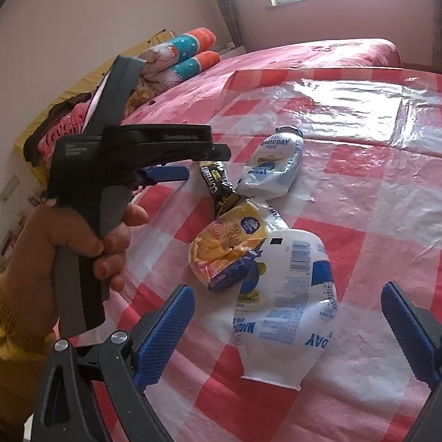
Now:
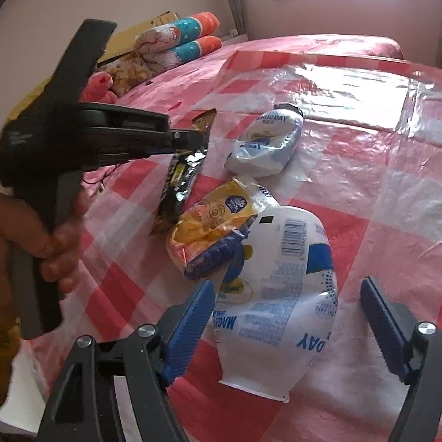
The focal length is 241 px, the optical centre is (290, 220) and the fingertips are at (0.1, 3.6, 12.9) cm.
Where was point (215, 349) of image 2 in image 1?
[237, 350]
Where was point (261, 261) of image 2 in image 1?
[273, 276]
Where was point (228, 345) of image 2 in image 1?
[249, 346]
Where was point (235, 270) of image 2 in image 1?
[250, 283]
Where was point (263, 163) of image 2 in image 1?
[270, 187]
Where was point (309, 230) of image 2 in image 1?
[312, 250]
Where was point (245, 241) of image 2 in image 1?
[259, 259]
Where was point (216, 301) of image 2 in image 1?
[234, 309]
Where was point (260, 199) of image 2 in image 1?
[271, 223]
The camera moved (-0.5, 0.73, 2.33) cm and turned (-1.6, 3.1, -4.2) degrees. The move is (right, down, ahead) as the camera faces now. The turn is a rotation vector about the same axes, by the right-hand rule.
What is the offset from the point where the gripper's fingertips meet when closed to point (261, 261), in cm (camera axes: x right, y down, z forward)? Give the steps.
In image 1: (273, 276)
Lens distortion: small
Corrected for the turn = (273, 276) rotated by (1.6, -3.1, 4.2) degrees = (256, 267)
Parallax in y = 267 - 261 = 6 px, too small to triangulate
Depth by eye ≈ 11.0 cm
Right of the camera = (x - centre x) * depth / focal length = (261 - 290) * 11.0 / 241 = -1.3 cm
Down from the camera = (y - centre y) * depth / focal length = (261 - 220) * 11.0 / 241 = 1.9 cm
From the fingertips = (right, down, depth) - fingertips = (-1.3, 1.9, 11.0) - (0.1, 3.6, 12.9) = (-1.4, -1.7, -1.9) cm
If I closed now, would that point be between the fingertips? no
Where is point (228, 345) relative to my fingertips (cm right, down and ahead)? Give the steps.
In image 1: (249, 346)
Lens distortion: too large to triangulate
Depth by eye ≈ 9.2 cm
Right of the camera ≈ -2.7 cm
Down from the camera ≈ 5.5 cm
From the fingertips = (right, down, depth) - fingertips = (-2.7, 5.5, 9.2) - (0.1, 3.6, 12.9) = (-2.8, 1.9, -3.7) cm
If I closed now, would that point be between the fingertips? maybe
